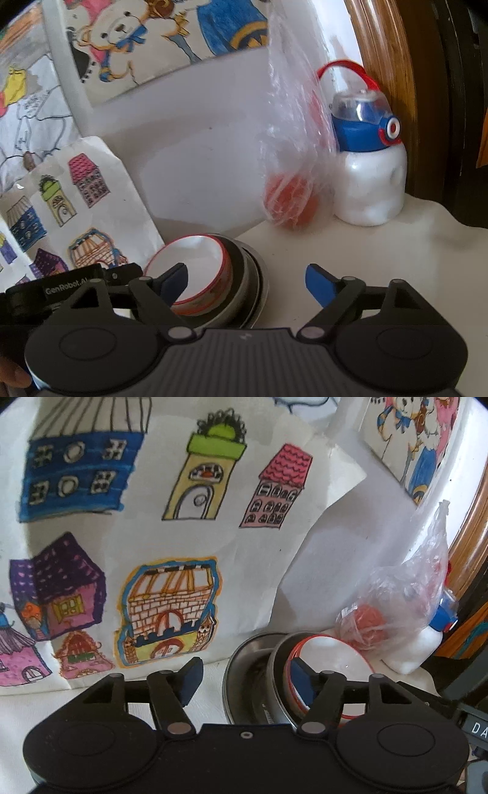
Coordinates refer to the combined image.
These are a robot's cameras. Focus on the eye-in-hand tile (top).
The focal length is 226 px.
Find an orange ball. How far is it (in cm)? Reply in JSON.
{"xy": [290, 198], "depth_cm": 24.6}
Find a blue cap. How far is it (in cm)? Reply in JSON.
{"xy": [355, 134], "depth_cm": 20.1}
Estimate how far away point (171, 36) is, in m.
0.188
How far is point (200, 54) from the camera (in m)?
0.213
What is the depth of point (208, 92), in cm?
23.8
